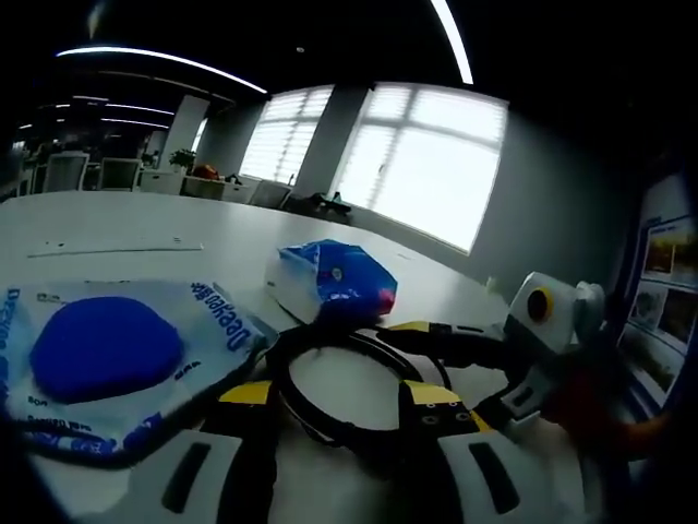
Q1. Looking at this photo, what's the depth of the spot at <213, 319>? I need it in mm. Leave out the unit.
A1. 135

Q2. Estimate the distance between the camera and the spot at <159, 369>. I need it in mm. Leave out the unit.
A2. 86

Q3. Check: the spot at <363, 312> nearer than 500mm to camera? (Y/N)
A3. Y

